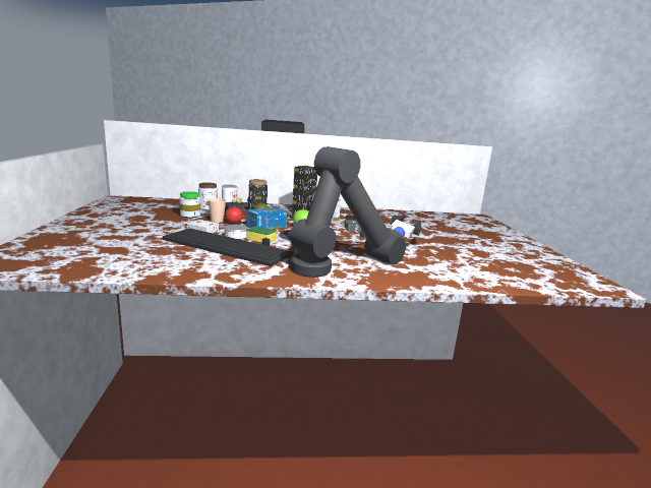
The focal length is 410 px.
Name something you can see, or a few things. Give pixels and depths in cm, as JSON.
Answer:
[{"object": "cup", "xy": [217, 209], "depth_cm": 164.0}, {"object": "box", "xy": [267, 218], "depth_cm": 159.1}, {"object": "jar", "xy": [256, 192], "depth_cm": 181.0}]

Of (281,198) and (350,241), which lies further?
(281,198)

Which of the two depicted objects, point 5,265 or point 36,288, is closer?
point 36,288

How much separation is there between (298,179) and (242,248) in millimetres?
584

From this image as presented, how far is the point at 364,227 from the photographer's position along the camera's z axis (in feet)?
4.205

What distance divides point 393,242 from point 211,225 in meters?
0.672

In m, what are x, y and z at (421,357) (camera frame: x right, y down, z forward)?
(0.586, 0.691, 2.528)

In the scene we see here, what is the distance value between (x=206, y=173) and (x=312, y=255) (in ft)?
3.682

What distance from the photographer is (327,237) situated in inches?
46.32

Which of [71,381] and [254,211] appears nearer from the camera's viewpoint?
[254,211]

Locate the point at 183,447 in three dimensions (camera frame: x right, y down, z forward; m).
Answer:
(-0.600, 0.863, 1.755)

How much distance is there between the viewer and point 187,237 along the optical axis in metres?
1.398

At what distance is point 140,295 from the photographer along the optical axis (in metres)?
2.250

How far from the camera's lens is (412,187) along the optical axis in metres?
2.195

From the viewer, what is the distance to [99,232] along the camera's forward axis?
56.56 inches

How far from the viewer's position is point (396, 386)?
7.399 ft

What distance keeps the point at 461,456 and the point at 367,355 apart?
0.801 m

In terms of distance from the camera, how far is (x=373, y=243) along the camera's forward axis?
51.81 inches
